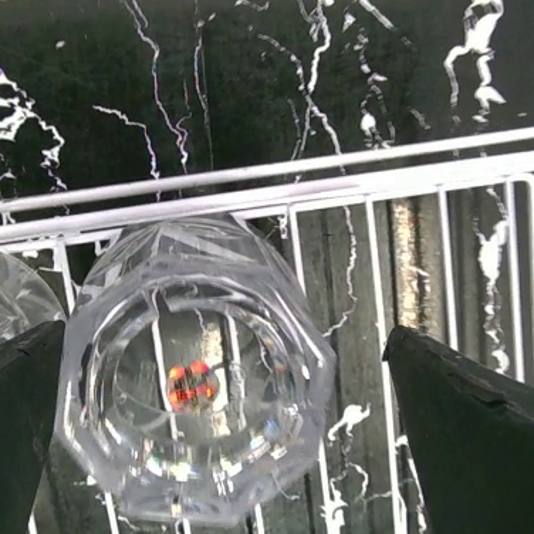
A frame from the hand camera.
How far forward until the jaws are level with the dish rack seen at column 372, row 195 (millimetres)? 97 mm
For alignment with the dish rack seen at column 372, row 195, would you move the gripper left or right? right
